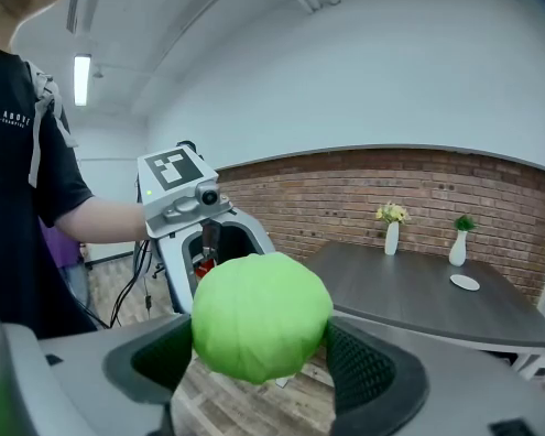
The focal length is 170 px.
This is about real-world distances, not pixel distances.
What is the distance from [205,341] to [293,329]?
0.146ft

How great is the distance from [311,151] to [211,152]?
1159 mm

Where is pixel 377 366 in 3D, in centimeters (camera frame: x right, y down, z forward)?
(3.9, 5.1, 4.1)

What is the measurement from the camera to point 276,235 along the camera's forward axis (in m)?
1.585

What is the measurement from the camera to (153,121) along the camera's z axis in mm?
2771

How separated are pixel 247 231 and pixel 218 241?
43 mm

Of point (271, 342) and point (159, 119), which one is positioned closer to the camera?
point (271, 342)

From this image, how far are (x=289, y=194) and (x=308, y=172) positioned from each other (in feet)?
0.839

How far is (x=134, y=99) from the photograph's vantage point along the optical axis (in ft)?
7.668

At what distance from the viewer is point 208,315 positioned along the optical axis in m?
0.069

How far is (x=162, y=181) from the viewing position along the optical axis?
15.6 centimetres

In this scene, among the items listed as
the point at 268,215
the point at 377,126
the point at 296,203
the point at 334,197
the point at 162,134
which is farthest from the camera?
the point at 162,134

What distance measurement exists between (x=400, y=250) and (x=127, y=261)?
4.010m

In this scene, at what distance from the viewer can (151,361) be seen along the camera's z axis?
1.57 inches

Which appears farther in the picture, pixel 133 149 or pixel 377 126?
pixel 133 149

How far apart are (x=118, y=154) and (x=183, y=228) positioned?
4144 mm

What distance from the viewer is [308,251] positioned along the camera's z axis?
1.414 meters

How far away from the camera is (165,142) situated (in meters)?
2.475

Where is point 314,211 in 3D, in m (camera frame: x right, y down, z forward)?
(0.344, -0.052, 1.363)

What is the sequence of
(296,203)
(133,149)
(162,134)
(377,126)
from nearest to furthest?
(377,126), (296,203), (162,134), (133,149)

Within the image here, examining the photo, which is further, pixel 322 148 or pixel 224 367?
pixel 322 148

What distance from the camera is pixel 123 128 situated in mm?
2575

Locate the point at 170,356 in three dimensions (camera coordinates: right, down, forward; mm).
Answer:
(-45, 61, 51)
